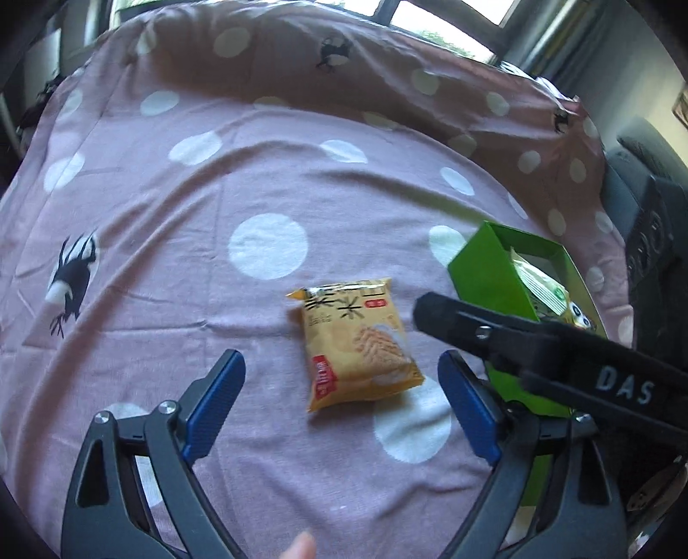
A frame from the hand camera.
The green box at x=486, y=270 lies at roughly 21 centimetres from the camera.
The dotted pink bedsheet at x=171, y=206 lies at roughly 20 centimetres from the camera.
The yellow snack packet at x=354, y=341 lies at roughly 16 centimetres from the camera.
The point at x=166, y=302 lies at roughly 16 centimetres from the camera.
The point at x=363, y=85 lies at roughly 39 centimetres from the camera.
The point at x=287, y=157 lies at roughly 28 centimetres from the camera.
